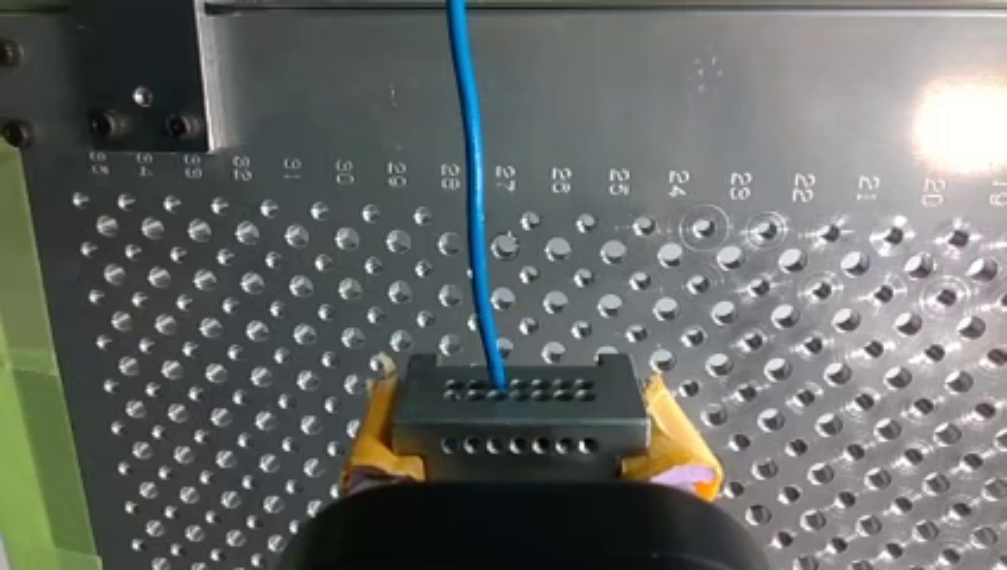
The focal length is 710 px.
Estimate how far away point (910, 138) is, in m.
0.228
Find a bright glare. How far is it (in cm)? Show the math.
Location: (960, 127)
Edge pixels: (960, 84), (960, 172)
Size in the image = 172 − 84 = 88 px
Real size ≈ 2.7 cm
Depth = focal length × real size ÷ size in the image = 710 × 2.7 ÷ 88 = 21.8 cm
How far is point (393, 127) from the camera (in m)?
0.255
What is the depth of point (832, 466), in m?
0.265
